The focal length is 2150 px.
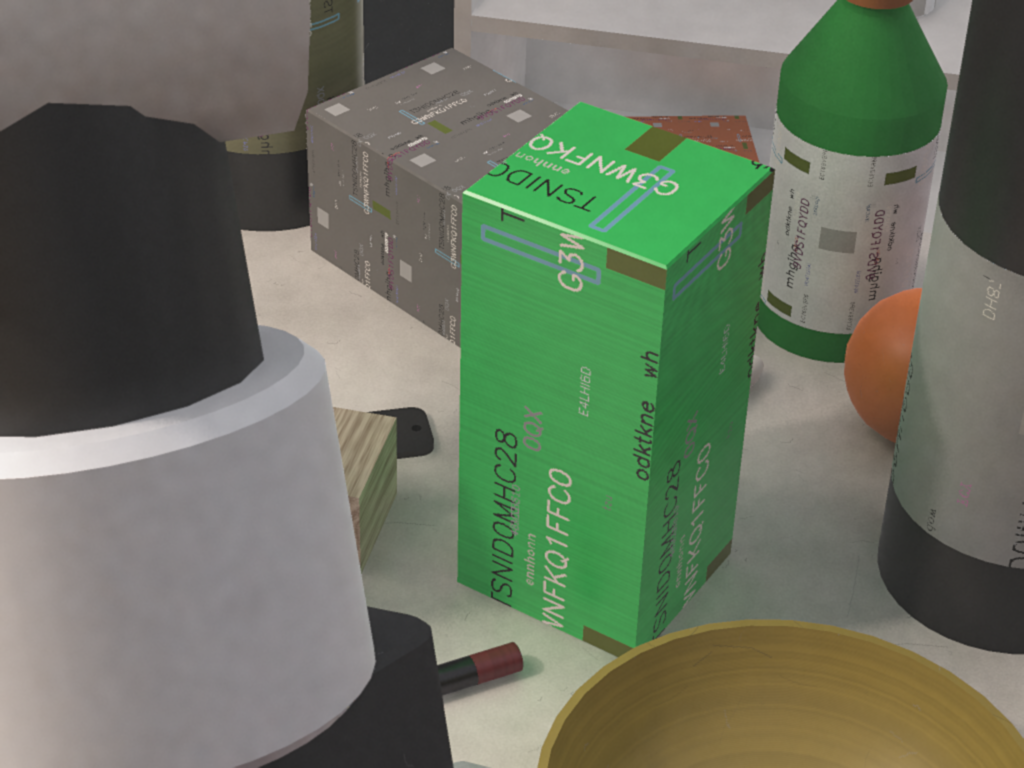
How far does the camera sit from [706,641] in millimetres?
693

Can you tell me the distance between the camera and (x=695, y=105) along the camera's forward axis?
2519mm

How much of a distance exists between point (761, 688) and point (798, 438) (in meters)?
0.170

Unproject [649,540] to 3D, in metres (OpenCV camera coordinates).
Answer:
(0.046, 0.052, 0.713)

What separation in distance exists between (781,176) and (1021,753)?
0.284 metres

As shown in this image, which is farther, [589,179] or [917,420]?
[917,420]

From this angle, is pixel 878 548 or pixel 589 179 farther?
pixel 878 548

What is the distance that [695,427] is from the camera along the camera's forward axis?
712 millimetres

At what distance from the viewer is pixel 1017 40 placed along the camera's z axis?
2.062 ft

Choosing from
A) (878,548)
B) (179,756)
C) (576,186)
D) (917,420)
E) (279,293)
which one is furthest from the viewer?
(279,293)

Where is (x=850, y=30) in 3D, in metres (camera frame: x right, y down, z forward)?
(0.129, -0.134, 0.816)

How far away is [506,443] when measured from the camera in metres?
0.722

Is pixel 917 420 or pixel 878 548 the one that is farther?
pixel 878 548

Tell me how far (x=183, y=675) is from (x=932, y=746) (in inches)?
16.03

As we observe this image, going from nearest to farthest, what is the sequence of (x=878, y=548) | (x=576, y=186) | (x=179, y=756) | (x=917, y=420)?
(x=179, y=756)
(x=576, y=186)
(x=917, y=420)
(x=878, y=548)

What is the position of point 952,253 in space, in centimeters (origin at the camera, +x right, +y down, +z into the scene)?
(14.1, -4.2, 68.6)

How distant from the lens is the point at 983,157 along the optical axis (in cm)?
65.7

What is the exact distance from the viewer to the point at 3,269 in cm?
31.4

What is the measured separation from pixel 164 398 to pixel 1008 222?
15.56 inches

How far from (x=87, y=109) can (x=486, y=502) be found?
44.3 centimetres

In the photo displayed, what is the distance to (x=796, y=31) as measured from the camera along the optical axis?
2154mm

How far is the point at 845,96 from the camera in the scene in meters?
0.818
